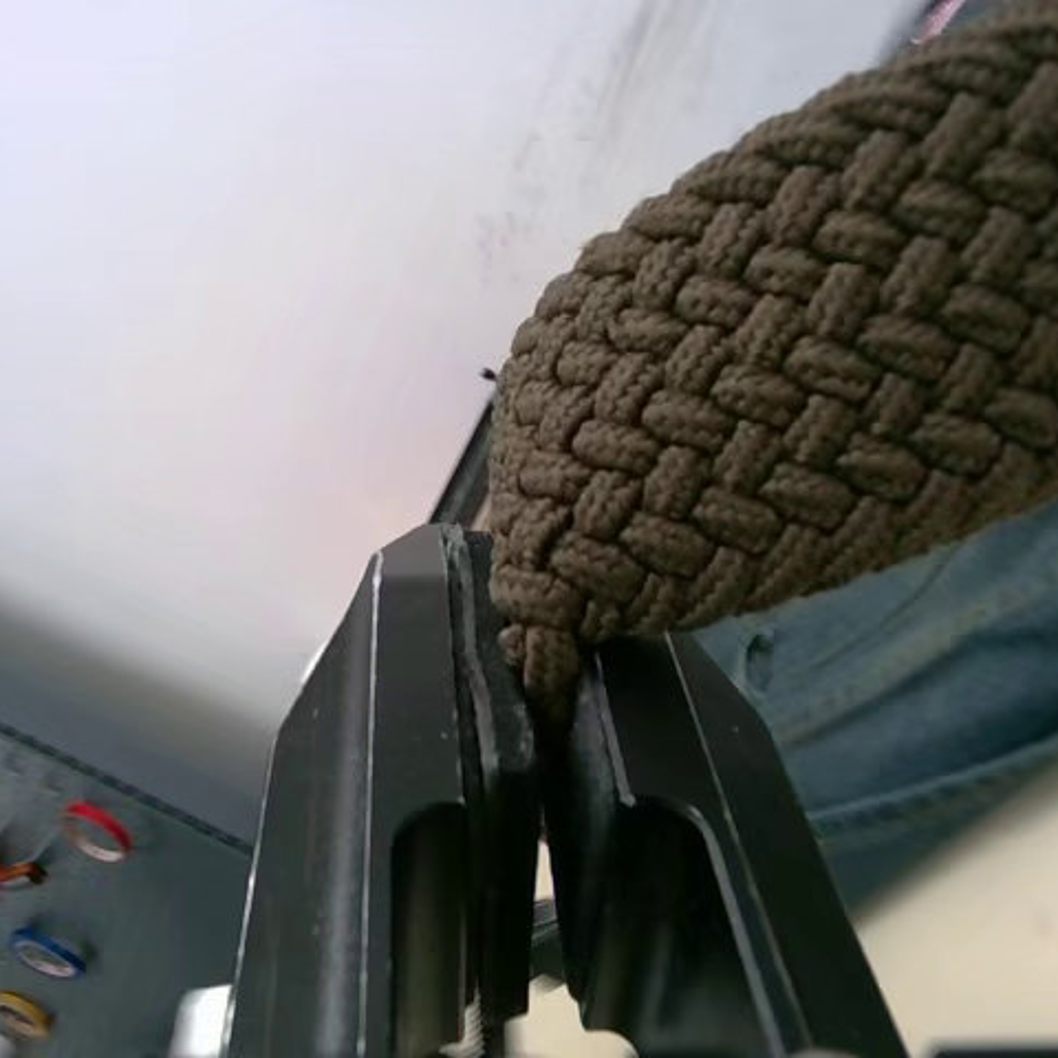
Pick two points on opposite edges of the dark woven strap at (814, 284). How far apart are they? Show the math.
True span ≈ 3.6 cm
Endpoints: (750, 133), (927, 547)
Apparent span = √((927 - 750)² + (547 - 133)²) = 450 px
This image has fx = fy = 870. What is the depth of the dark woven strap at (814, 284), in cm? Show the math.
Distance = focal length · true span / apparent span = 870 · 3.6 / 450 = 7.0 cm
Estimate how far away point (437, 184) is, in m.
0.630
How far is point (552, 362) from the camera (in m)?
0.074
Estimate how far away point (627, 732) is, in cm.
6.3
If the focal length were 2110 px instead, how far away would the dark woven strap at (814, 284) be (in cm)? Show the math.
Distance = focal length · true span / apparent span = 2110 · 3.6 / 450 = 16.9 cm
